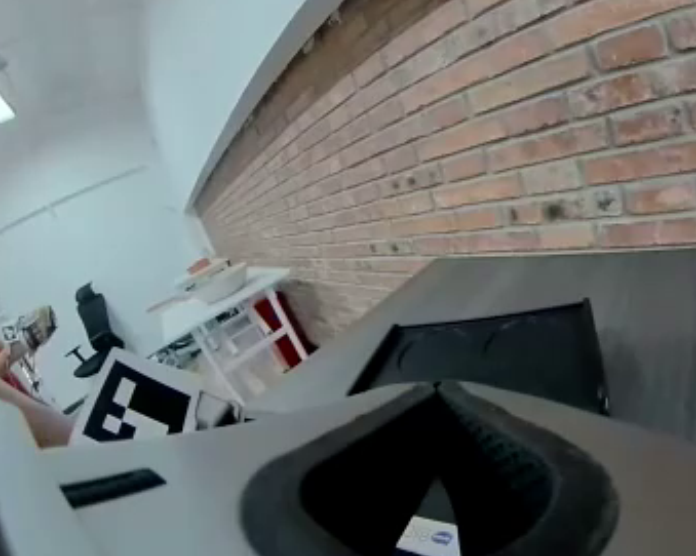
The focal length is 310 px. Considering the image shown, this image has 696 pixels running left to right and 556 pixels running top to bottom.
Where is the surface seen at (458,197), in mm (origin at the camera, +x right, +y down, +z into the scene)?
(239, -175, 633)

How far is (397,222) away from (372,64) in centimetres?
41.9

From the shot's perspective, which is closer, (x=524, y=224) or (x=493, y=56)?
(x=493, y=56)

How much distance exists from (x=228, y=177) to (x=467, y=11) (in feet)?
6.076

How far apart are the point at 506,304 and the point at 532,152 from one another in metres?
0.276

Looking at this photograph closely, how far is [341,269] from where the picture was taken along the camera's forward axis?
1269mm

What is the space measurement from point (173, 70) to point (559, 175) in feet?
7.252

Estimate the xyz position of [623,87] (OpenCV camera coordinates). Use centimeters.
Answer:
(38.0, -27.1, 27.2)

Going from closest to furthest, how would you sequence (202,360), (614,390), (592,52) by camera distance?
(614,390), (592,52), (202,360)

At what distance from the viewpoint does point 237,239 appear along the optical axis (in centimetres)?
250.8

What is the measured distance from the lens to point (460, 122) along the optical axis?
20.95 inches

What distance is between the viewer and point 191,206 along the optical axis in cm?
340.8

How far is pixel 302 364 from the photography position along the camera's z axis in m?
0.597

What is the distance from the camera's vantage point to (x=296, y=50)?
2.476 feet

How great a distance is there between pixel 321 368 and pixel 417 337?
0.239 metres

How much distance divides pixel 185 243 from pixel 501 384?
3987 millimetres

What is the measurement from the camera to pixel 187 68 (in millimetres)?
1384

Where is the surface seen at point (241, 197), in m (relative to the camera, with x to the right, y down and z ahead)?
(-0.674, -0.475, 1.927)

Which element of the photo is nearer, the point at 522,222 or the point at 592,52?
the point at 592,52

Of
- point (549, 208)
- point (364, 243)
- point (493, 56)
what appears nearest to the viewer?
point (493, 56)

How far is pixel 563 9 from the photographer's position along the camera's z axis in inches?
10.95

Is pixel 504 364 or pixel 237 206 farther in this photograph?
pixel 237 206

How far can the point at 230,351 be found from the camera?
1420 millimetres
